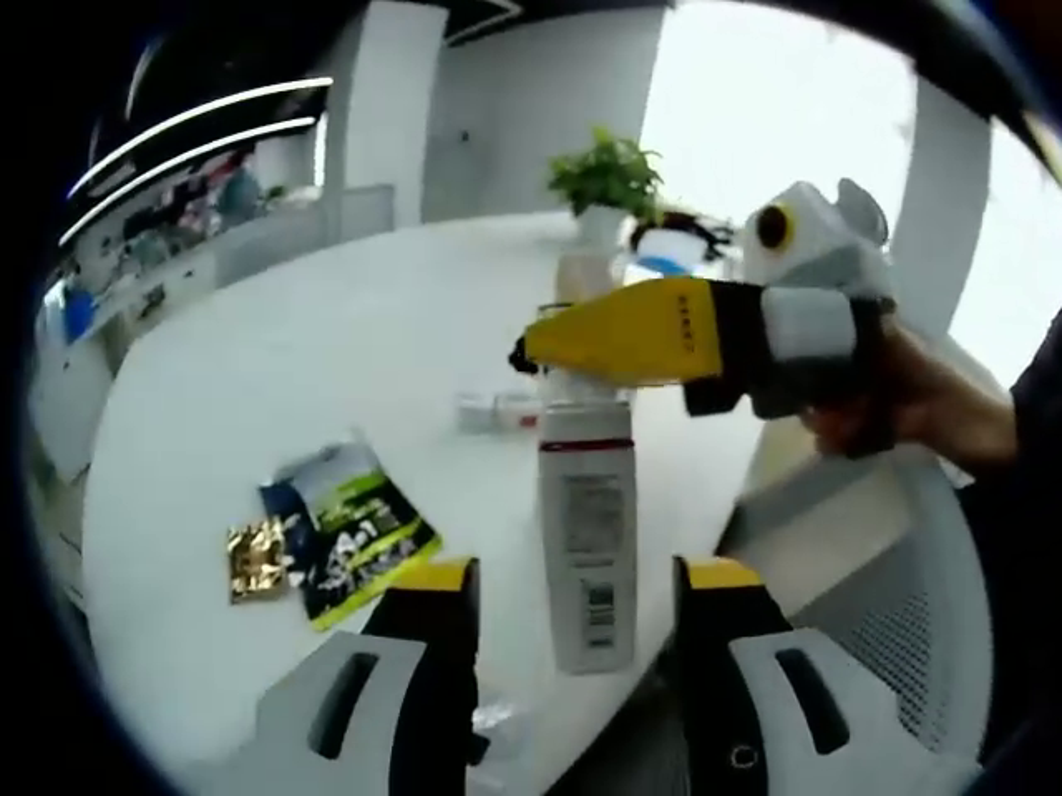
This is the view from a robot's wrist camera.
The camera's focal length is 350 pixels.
Question: If the camera focused exactly on the green plant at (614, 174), would the white bottle at (588, 501) be blurred because it lies behind the focus or in front of the focus? Return JSON.
Answer: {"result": "in front of the focus"}

Question: If pixels are streamed from the bottom row upward, does the green plant arrive after the white bottle at (588, 501)? Return JSON.
Answer: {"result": "yes"}

